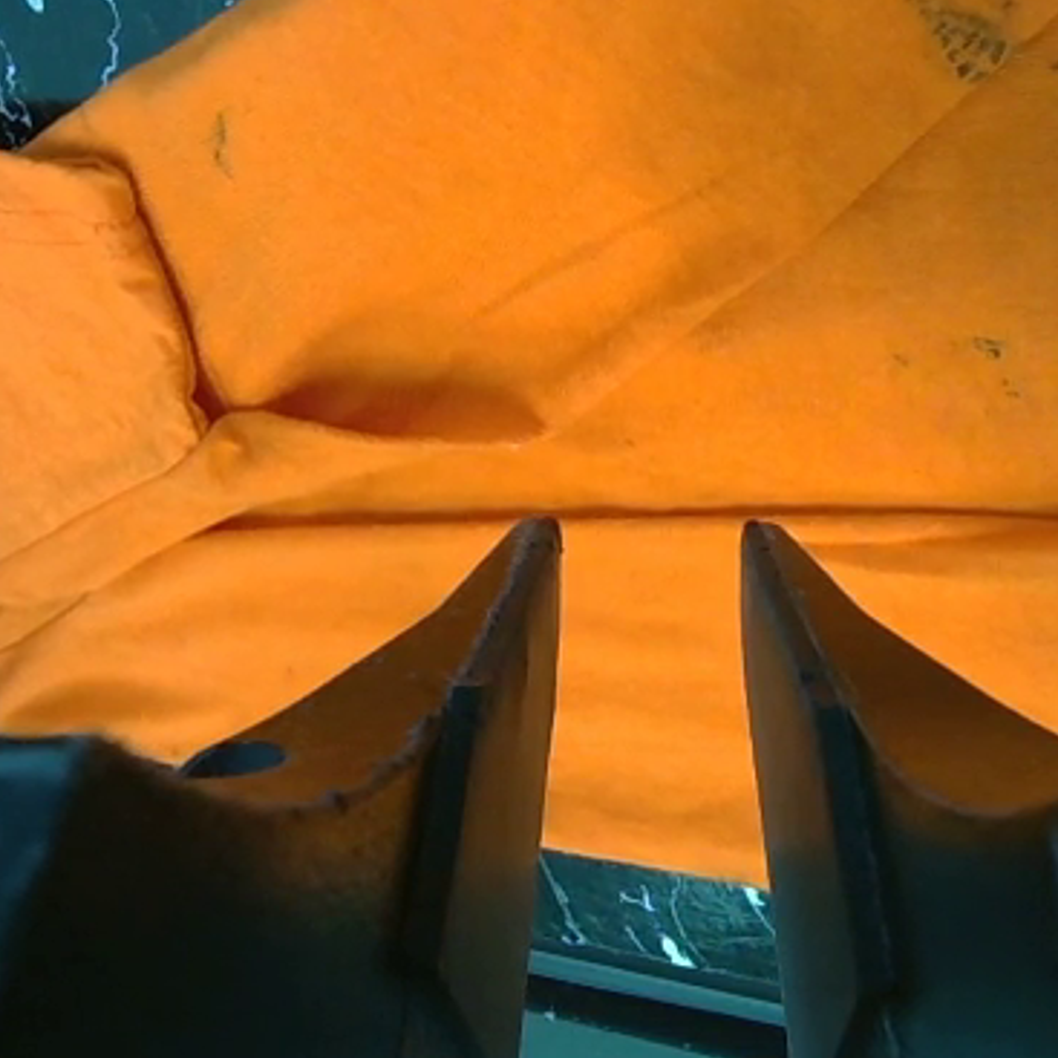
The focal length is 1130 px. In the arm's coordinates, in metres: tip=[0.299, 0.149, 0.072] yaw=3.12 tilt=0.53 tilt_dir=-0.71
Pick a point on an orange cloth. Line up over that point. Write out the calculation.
Orange cloth: at (972, 139)
Going straight down, the gripper lands at: (791, 348)
Error right in the picture ≈ 0.025 m
Error up in the picture ≈ 0.040 m
Picture right, in the arm's axes = (cos(yaw), sin(yaw)) = (cos(3.12), sin(3.12)) = (-1.000, 0.022)
Picture up, in the arm's axes = (-sin(yaw), cos(yaw)) = (-0.022, -1.000)
Move = error right · picture right + error up · picture up = 0.025 · (-1.000, 0.022) + 0.040 · (-0.022, -1.000) = (-0.026, -0.039) m
Goal = tip + move = (0.299, 0.149) + (-0.026, -0.039) = (0.273, 0.110) m
Distance to move = √((-0.026)² + (-0.039)²) = 0.047 m
Lined up before moving (within 0.02 m)? 0.047 ≥ 0.02, so no
